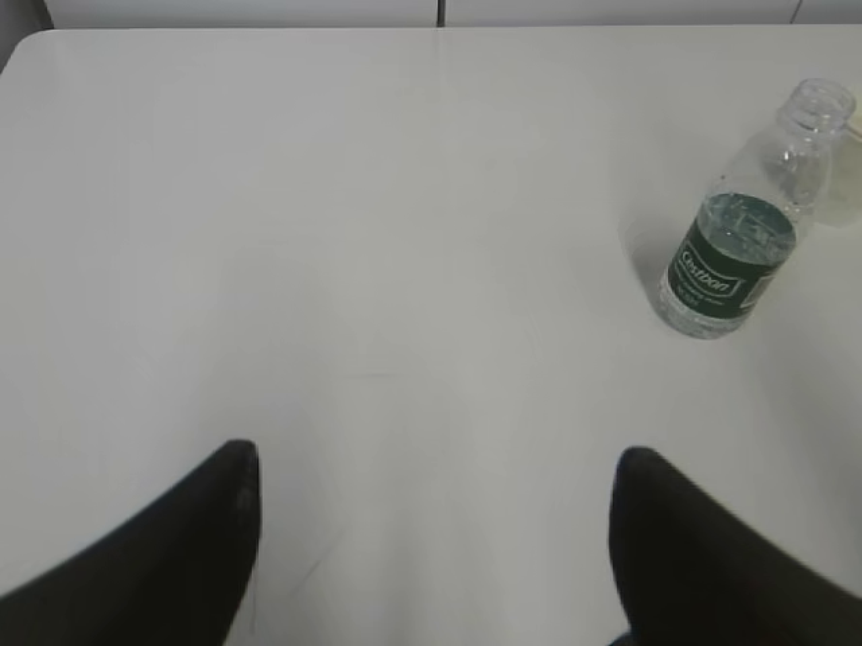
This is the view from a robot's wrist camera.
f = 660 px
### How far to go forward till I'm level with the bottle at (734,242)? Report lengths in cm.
That'd be 26.5 centimetres.

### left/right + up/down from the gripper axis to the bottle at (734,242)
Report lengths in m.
Go 0.166 metres to the right and 0.027 metres down.

